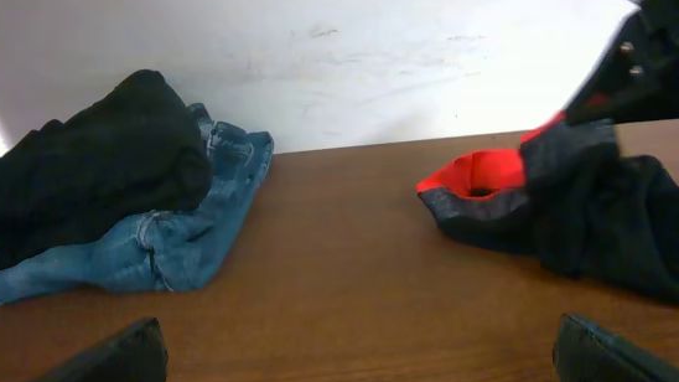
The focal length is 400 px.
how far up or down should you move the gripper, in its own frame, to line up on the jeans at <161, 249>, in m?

The up/down move of the end effector in its own frame that lines it up with the jeans at <161, 249> is 0.119 m down.

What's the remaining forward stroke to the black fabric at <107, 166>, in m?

Close to 0.260 m.

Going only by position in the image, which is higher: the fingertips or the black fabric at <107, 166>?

The black fabric at <107, 166> is higher in the image.

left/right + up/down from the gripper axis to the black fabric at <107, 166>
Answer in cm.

The gripper should go 22.9 cm left and 6.3 cm down.

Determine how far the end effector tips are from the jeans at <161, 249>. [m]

I estimate 0.297 m.

